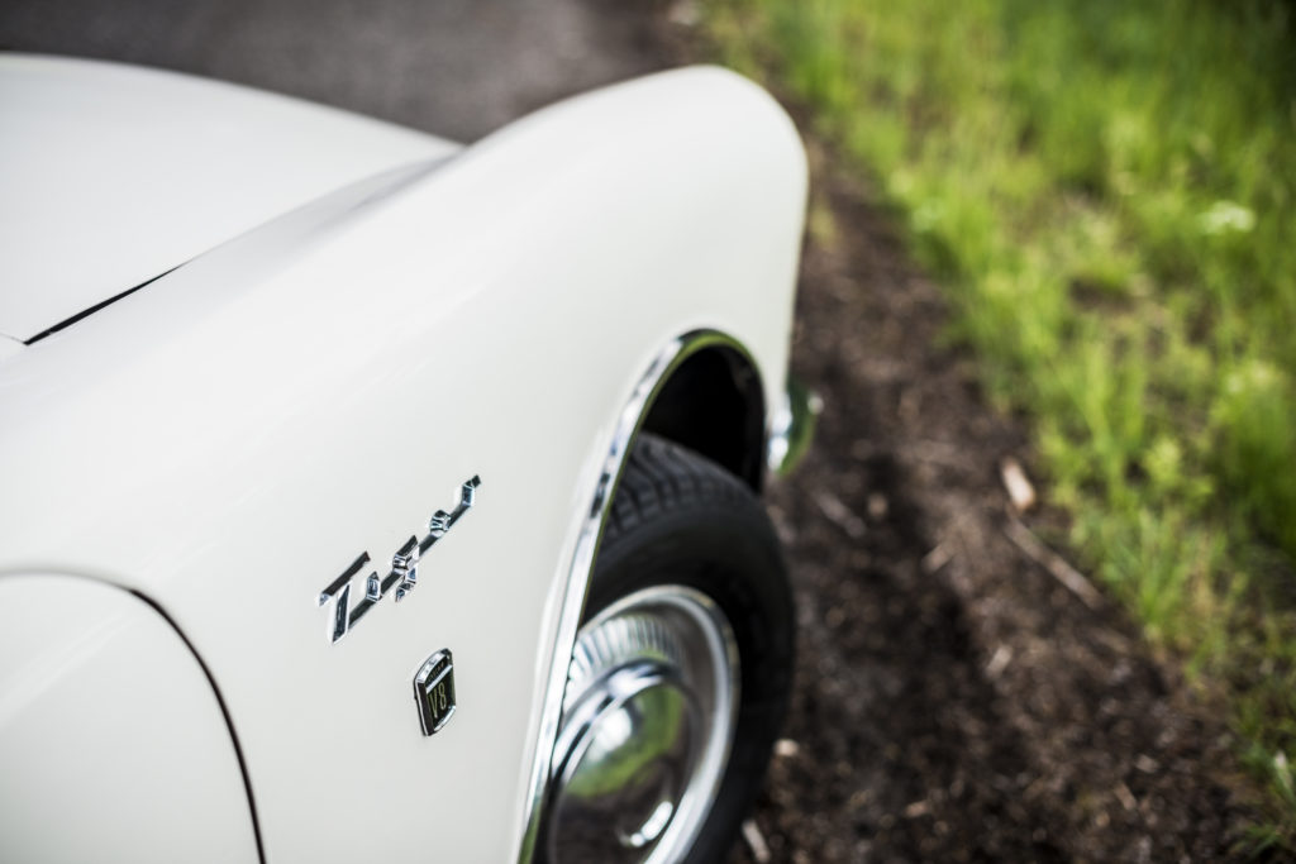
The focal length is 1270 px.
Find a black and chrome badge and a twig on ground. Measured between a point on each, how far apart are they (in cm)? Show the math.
Black and chrome badge: pixel (436, 692), depth ≈ 88.4 cm
Twig on ground: pixel (1053, 563), depth ≈ 174.1 cm
Difference across the image ≈ 70.1 cm
Depth difference = 174.1 − 88.4 = 85.7 cm
Distance = √(difference across the image² + depth difference²) = √(70.1² + 85.7²) = 110.7 cm
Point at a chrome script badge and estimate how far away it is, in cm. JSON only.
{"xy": [394, 576], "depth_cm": 84.3}
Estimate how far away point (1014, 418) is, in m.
1.98
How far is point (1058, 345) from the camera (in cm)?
202.6
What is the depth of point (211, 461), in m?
0.78
